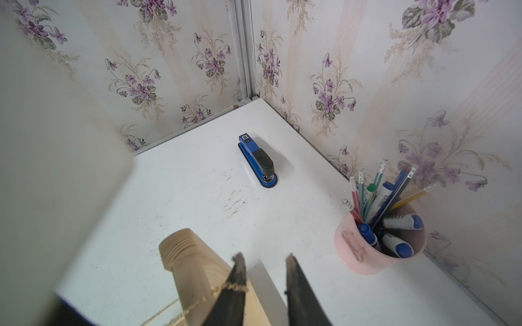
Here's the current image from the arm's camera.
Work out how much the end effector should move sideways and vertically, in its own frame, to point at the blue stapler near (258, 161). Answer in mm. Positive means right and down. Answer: -12, 94
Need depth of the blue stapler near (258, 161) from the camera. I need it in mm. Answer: 410
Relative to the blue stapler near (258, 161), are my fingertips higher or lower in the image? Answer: lower
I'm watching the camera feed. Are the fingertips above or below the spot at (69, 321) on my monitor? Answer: above
